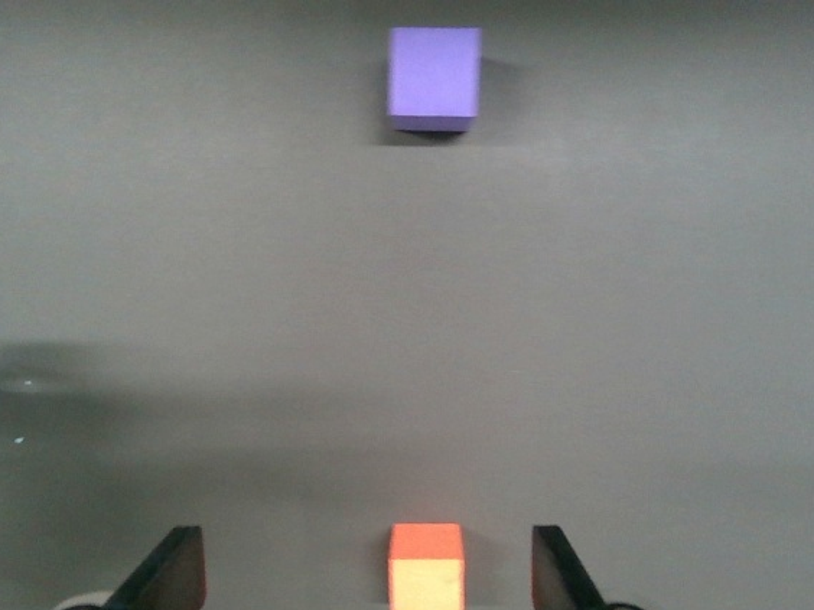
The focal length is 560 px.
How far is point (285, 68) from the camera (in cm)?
45.5
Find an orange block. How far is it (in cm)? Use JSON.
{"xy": [427, 571], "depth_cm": 47.0}
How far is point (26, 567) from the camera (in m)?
0.563
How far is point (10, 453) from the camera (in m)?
0.540
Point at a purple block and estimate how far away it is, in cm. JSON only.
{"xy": [436, 74], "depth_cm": 39.2}
